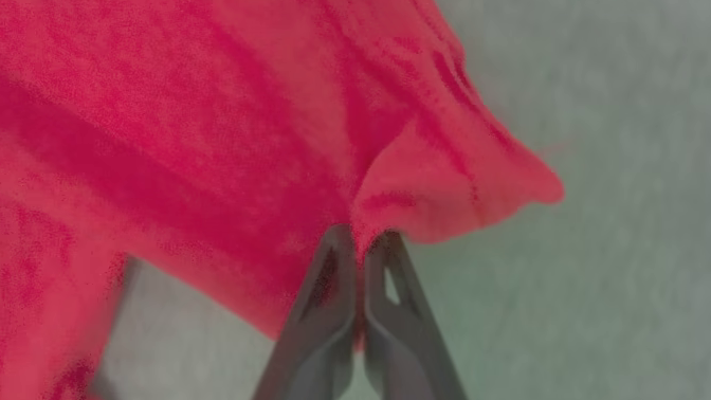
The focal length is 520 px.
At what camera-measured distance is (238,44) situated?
122 mm

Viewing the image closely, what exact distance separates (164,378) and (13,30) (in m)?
0.10

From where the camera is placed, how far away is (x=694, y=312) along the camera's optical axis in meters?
0.15

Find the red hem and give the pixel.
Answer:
[455,189]

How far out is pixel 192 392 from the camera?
155 millimetres

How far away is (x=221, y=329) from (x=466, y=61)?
0.10 metres

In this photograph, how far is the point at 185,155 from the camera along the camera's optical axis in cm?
12.8

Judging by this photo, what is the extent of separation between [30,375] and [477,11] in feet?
0.48

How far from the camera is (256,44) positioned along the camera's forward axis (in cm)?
12.2

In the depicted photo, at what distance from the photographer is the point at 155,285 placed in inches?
5.77

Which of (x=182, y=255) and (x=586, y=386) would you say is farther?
(x=586, y=386)

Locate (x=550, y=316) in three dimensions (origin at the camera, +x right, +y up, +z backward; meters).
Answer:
(0.054, -0.032, -0.149)

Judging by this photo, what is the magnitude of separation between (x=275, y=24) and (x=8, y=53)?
6.7 centimetres

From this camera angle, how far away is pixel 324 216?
12.8cm

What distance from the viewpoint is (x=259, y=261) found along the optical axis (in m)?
0.13

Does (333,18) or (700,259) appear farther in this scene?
(700,259)

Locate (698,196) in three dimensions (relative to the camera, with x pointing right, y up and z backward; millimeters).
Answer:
(94, 1, -144)
